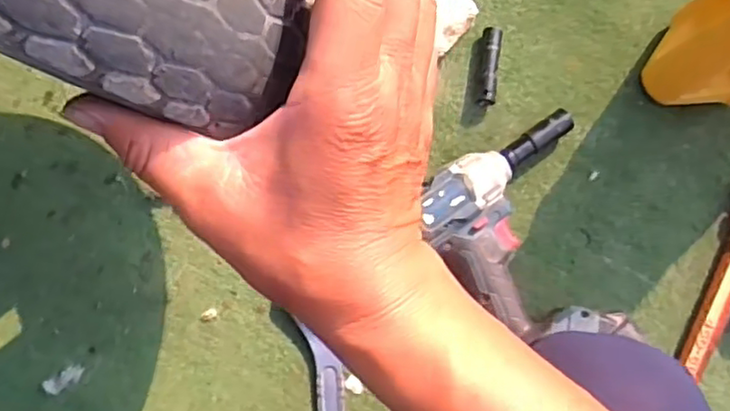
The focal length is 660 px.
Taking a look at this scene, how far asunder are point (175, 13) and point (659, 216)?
55.6 cm

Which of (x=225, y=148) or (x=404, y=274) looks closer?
(x=225, y=148)

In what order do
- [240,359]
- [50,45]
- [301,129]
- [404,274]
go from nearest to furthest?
1. [50,45]
2. [301,129]
3. [404,274]
4. [240,359]

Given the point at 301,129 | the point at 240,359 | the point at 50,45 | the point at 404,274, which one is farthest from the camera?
the point at 240,359

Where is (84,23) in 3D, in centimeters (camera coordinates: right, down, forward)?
(-8.1, -5.3, 19.0)

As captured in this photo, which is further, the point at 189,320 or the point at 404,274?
the point at 189,320

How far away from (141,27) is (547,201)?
0.52 meters

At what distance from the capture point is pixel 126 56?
205mm

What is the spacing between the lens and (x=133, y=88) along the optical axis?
0.21m

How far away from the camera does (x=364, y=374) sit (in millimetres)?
266

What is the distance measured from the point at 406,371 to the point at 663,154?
49.6 centimetres

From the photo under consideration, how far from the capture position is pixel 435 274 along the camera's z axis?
280 mm

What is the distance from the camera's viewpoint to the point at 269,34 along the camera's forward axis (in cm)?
23.6

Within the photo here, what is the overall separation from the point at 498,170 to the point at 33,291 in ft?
1.49

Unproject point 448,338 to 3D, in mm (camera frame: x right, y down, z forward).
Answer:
(33, 53, 263)

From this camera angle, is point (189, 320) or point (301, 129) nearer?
point (301, 129)

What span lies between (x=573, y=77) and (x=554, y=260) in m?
0.19

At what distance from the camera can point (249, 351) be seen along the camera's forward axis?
620mm

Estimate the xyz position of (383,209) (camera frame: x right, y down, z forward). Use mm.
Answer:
(8, 2, 257)

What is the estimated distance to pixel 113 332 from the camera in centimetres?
63.3

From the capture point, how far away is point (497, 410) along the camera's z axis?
0.845 ft

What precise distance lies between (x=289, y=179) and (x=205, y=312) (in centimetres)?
42.6

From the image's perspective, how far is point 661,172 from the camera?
2.107 feet
